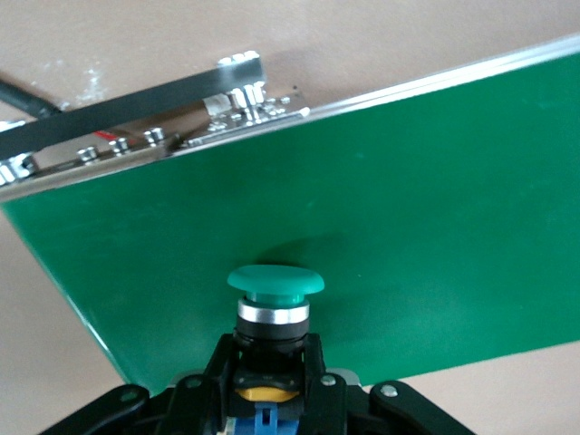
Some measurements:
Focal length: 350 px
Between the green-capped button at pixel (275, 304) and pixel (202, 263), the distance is 3.9 cm.
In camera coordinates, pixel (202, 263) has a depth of 15.6 cm.
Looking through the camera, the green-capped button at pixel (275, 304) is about 14.2 cm away.
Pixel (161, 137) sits 14.1 cm from the camera.
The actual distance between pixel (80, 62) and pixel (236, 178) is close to 11.5 cm.
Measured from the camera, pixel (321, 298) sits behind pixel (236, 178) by 2.7 cm.
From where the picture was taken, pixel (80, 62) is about 17.8 cm away.
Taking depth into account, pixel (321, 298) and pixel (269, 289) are 3.5 cm apart.
